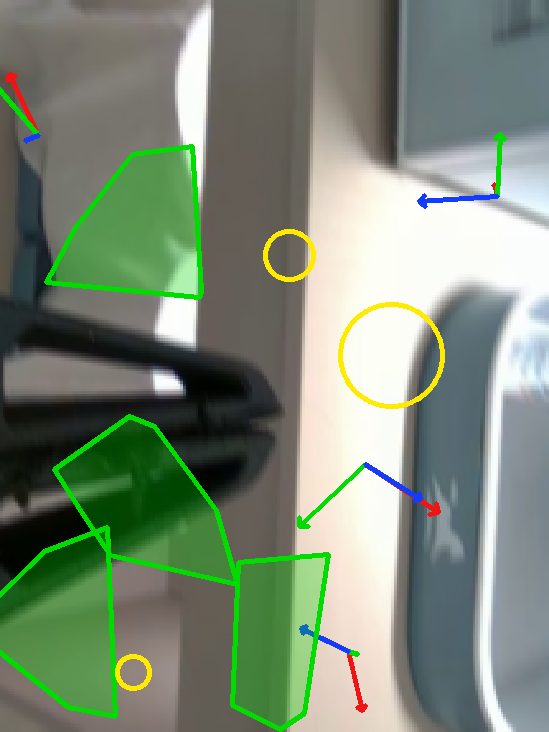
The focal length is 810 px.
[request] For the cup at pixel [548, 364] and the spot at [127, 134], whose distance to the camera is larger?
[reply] I'd go with the spot at [127, 134].
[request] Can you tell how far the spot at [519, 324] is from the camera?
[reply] About 23.0 inches.
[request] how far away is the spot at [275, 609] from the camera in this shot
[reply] It's about 19.4 inches away.
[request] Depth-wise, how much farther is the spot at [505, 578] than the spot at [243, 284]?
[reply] The gap is 7.0 inches.
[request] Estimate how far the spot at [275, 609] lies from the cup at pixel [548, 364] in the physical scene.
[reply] Just about 10.8 inches.
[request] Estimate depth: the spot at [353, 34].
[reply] I'd estimate 20.5 inches.
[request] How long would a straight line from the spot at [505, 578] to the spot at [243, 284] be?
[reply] Just about 14.2 inches.
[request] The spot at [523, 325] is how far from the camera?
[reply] That's 24.7 inches.
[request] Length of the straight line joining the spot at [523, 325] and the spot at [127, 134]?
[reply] I get 16.1 inches.
